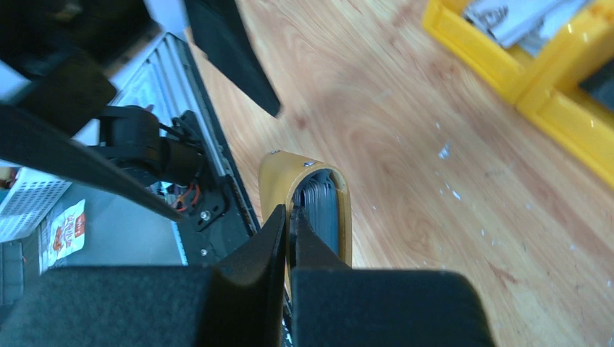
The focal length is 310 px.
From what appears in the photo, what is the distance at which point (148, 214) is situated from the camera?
1.734 ft

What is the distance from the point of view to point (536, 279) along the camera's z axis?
0.787ft

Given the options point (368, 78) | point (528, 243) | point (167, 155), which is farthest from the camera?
point (167, 155)

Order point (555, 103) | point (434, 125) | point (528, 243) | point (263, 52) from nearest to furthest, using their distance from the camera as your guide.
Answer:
point (555, 103)
point (528, 243)
point (434, 125)
point (263, 52)

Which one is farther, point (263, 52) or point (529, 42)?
point (263, 52)

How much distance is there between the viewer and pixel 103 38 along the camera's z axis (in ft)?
0.533

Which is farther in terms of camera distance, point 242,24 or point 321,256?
point 242,24

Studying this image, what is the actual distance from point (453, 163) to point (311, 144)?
0.160 m

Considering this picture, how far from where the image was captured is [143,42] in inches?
7.27

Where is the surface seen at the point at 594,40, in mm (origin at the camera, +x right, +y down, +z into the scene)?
(176, -80, 188)

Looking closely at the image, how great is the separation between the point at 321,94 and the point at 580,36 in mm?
245

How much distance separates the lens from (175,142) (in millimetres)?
433

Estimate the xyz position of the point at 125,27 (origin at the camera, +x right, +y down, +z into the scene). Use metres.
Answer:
(-0.099, -0.080, 0.170)

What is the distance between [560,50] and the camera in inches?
7.99

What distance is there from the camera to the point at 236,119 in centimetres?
45.9

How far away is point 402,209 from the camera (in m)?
0.305

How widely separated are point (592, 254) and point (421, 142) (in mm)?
155

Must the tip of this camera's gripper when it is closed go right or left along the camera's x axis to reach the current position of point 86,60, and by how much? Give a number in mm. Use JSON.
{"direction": "left", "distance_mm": 100}

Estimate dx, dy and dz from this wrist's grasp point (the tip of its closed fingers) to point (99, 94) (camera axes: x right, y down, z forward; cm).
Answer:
(-10.3, -6.1, 1.6)

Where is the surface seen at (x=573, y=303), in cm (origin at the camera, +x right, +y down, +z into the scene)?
(19.7, 9.7, 22.6)

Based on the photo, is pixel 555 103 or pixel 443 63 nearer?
pixel 555 103

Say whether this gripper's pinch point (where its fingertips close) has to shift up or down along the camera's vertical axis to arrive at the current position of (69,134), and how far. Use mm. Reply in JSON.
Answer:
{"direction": "up", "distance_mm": 39}

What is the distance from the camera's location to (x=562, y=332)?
0.226 metres

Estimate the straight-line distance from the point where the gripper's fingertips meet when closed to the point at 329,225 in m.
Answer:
0.019

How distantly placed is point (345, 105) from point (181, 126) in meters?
0.286

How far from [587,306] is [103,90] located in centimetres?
34.7

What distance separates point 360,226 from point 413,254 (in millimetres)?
59
